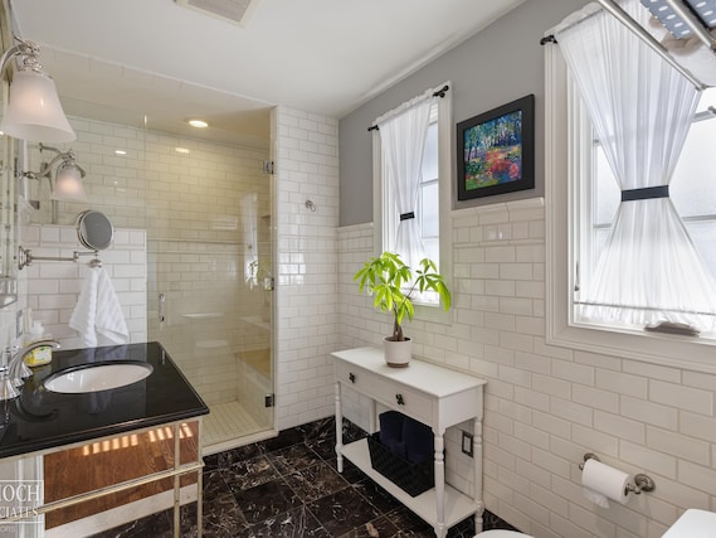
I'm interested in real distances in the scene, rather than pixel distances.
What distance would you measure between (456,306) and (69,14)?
2.44m

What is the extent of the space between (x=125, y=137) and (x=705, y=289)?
3.22 metres

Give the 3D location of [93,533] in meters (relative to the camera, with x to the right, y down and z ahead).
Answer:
(-0.80, 0.80, 1.07)

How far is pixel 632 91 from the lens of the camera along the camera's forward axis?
1.36 meters

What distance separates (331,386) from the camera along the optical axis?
2.99 m

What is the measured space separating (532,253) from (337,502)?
5.71 feet

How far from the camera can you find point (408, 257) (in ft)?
7.70

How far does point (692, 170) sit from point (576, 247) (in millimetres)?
433

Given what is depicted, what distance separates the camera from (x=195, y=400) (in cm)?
128

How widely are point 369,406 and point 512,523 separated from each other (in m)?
1.12

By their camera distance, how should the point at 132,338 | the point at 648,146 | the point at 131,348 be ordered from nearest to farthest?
the point at 648,146
the point at 131,348
the point at 132,338

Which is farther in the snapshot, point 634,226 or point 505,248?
point 505,248

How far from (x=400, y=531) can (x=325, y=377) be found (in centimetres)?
128

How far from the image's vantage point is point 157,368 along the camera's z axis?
162 cm

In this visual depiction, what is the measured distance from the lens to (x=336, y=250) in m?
3.04

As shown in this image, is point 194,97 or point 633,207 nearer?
point 633,207

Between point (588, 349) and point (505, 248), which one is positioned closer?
point (588, 349)

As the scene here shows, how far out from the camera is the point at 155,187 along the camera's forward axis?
2874 millimetres

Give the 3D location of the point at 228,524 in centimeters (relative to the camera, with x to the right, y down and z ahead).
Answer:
(-69, 136, 190)

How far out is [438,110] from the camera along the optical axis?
212 cm

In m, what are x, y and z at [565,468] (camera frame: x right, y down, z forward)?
(0.88, 0.85, 1.57)

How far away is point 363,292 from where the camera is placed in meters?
2.73

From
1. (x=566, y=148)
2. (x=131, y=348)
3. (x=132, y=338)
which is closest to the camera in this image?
(x=566, y=148)
